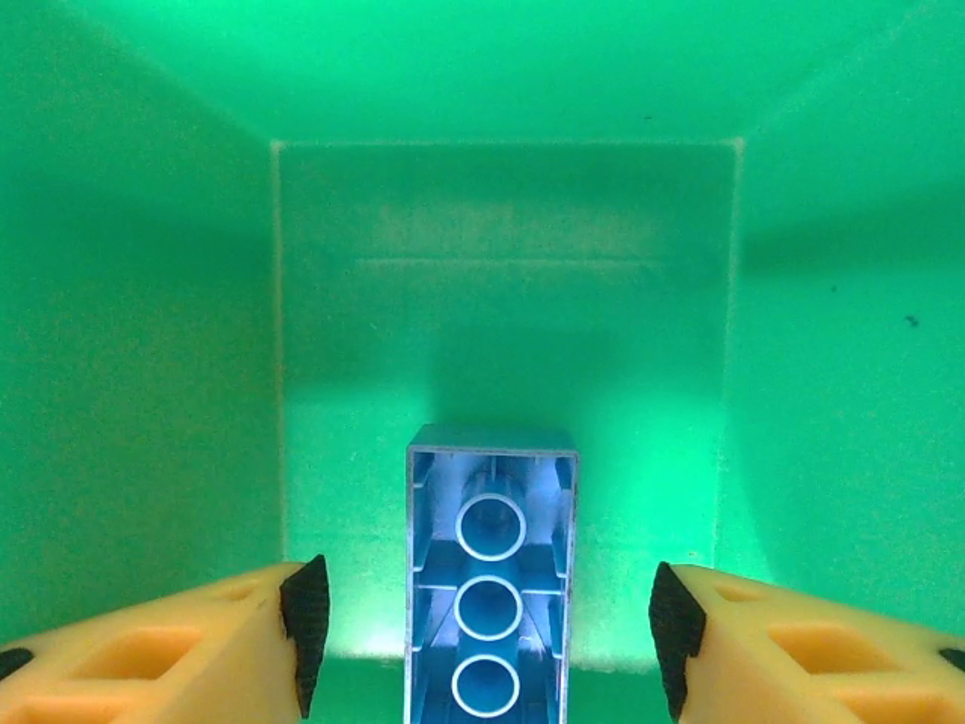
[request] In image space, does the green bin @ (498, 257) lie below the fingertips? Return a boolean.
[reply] False.
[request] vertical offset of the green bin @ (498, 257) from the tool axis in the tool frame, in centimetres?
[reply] Shift 3.6 cm up.
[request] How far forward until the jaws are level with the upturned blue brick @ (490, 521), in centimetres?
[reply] Close to 3.0 cm.
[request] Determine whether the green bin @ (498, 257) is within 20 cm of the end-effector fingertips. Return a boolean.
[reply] true
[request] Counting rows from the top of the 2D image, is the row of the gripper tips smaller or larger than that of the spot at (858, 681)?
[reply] The row number is smaller for the gripper tips.
